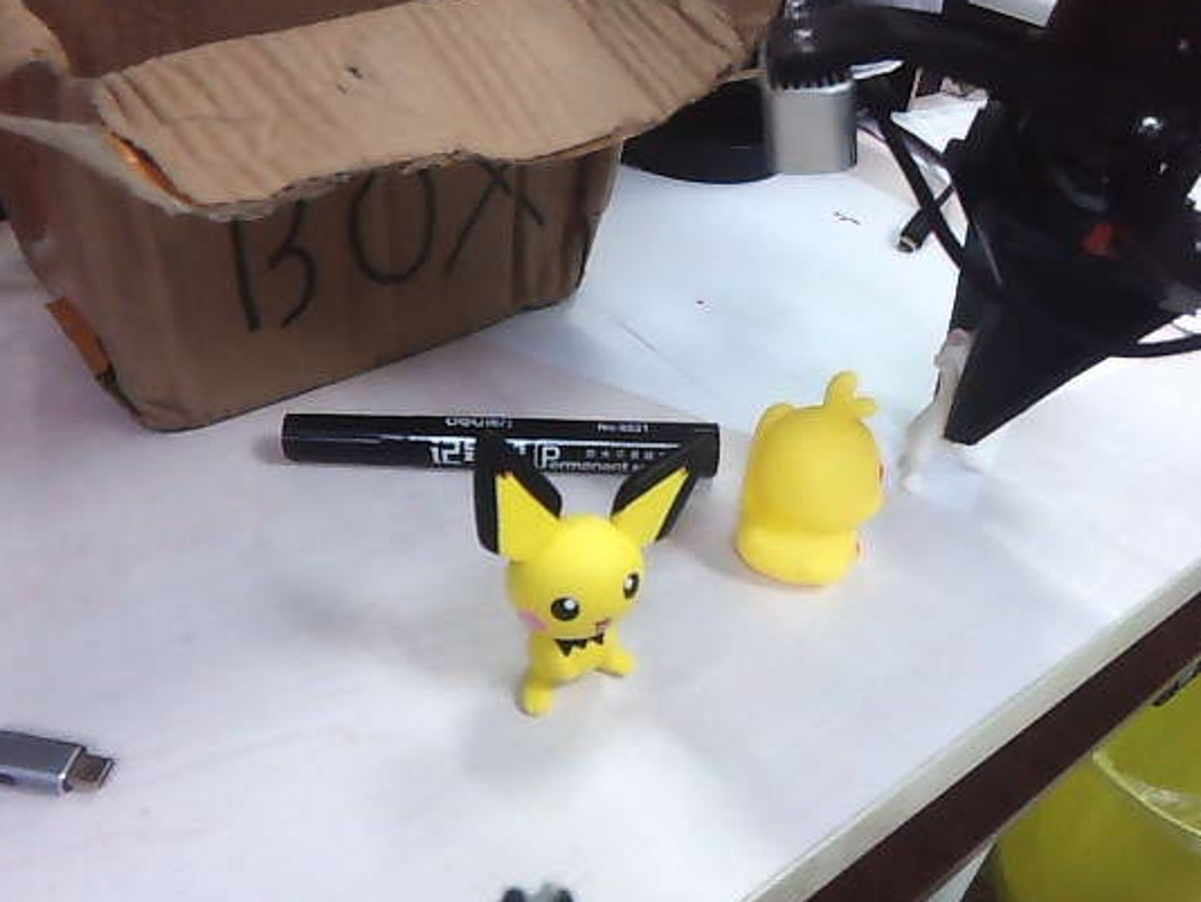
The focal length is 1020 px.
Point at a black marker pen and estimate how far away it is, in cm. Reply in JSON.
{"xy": [615, 446], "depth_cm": 32.6}
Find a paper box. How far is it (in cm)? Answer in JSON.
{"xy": [280, 181], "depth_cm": 22.1}
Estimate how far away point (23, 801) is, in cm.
22.4
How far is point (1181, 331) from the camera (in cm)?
45.1
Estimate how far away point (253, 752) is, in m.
0.240
